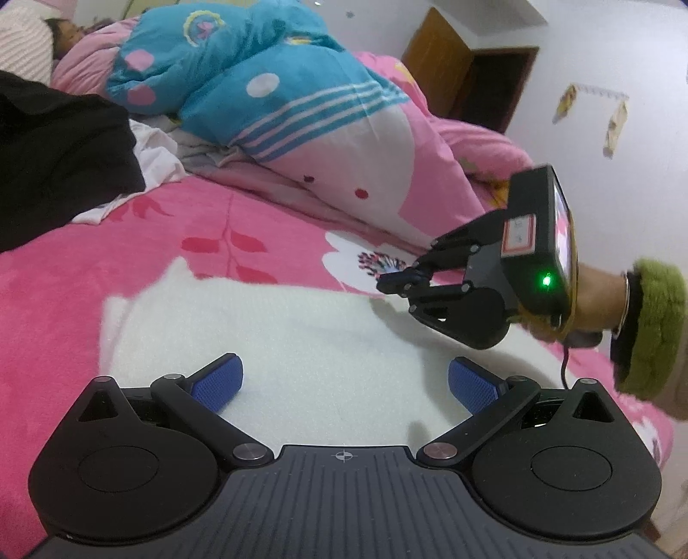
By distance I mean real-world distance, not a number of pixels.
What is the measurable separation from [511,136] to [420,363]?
2.22 metres

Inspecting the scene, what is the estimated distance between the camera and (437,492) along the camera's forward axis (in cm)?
4.8

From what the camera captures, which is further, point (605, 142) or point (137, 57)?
point (605, 142)

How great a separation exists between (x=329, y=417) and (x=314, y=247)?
0.32 m

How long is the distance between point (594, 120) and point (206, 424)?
2.10 m

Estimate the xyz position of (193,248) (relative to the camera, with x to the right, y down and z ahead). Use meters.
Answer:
(-0.157, -0.037, 0.309)

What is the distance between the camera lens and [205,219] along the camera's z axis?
1.242ft

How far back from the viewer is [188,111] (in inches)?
19.41

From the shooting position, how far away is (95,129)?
10.39 inches

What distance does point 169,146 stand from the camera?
437 millimetres

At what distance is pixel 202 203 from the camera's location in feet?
1.37

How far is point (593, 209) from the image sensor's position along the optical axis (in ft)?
4.18

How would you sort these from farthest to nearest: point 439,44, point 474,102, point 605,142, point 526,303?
point 474,102
point 439,44
point 605,142
point 526,303

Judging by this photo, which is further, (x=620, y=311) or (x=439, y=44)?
(x=439, y=44)

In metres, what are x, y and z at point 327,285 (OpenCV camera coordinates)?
(-0.020, 0.002, 0.366)

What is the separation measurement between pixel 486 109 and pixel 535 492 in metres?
2.72

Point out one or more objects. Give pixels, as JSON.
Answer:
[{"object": "pink bed", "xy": [65, 293]}, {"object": "fuzzy green cuff", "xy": [654, 327]}]

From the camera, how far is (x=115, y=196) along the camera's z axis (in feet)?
1.01
